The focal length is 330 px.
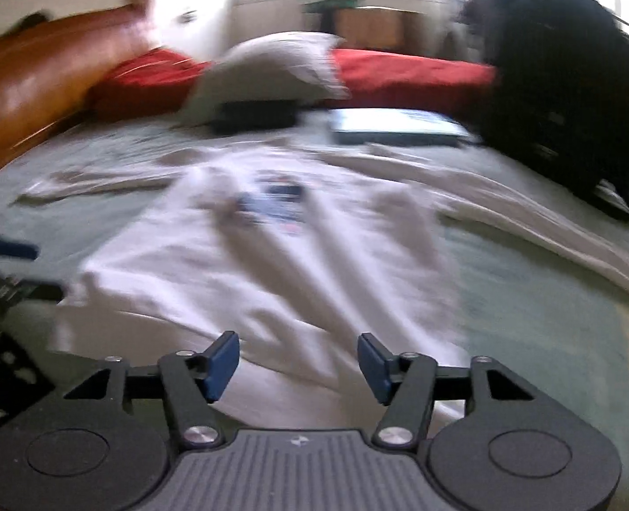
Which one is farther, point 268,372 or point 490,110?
point 490,110

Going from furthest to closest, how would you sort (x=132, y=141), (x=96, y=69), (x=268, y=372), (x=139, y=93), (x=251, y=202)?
(x=96, y=69)
(x=139, y=93)
(x=132, y=141)
(x=251, y=202)
(x=268, y=372)

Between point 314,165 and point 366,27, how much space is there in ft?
5.25

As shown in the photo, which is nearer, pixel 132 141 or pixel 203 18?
pixel 132 141

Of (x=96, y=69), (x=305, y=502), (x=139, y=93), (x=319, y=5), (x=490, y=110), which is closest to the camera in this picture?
(x=305, y=502)

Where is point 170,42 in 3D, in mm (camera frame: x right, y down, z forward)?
(-930, -1426, 1702)

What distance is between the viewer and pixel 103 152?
68.6 cm

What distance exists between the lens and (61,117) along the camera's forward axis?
1.02 metres

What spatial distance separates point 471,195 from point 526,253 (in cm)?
11.1

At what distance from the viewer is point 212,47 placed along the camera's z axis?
2.14 metres

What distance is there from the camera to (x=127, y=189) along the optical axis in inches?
18.93

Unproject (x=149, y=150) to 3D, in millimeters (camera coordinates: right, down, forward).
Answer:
(-370, -239, 651)

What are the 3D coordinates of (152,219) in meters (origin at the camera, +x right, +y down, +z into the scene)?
(-0.203, -0.046, 0.379)

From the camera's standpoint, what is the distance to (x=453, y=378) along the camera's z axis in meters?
0.08

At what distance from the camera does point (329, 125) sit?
0.70 metres

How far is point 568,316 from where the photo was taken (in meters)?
0.25

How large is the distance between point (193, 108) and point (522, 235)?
2.660 ft

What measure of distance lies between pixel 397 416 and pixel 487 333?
22.4 centimetres

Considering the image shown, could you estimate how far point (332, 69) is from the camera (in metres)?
0.78

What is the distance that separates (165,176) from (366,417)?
1.481 ft

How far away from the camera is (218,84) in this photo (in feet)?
2.51

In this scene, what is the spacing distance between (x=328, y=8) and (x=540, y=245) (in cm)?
193.3
